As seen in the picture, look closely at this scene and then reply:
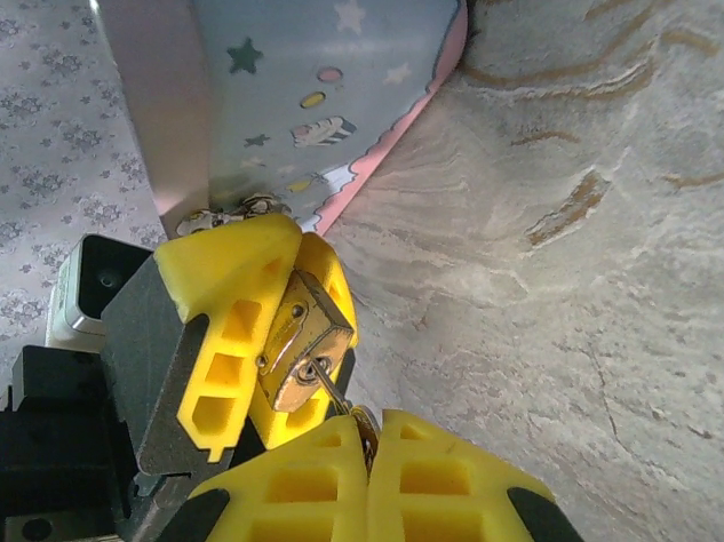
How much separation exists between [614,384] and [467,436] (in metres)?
0.072

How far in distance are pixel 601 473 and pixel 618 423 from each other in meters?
0.016

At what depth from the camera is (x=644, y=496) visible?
0.300 ft

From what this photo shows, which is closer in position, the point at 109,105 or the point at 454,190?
the point at 454,190

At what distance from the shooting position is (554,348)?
10.5cm

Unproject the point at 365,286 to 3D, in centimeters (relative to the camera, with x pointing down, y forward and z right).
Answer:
(0.7, 20.5, 0.2)

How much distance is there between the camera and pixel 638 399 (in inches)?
3.41

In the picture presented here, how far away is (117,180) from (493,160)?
711 mm

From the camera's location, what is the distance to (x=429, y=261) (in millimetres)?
146

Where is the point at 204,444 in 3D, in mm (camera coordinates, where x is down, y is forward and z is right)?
(44, 112, -40)

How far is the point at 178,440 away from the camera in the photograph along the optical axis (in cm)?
10.8

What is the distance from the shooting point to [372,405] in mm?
237

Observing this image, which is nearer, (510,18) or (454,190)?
(510,18)

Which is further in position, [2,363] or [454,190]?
[2,363]

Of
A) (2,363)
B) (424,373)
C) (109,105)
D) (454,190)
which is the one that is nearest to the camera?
(454,190)

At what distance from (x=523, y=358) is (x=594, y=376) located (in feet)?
0.071

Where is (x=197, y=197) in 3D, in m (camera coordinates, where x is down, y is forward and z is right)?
(-0.020, 0.124, -0.046)

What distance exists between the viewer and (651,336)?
0.081 m

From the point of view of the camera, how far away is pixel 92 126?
2.206ft

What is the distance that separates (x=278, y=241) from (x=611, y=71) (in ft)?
0.273

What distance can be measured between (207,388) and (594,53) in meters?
0.109

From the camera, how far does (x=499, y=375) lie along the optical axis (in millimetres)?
127

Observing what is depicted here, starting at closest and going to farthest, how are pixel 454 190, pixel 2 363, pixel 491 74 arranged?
1. pixel 491 74
2. pixel 454 190
3. pixel 2 363
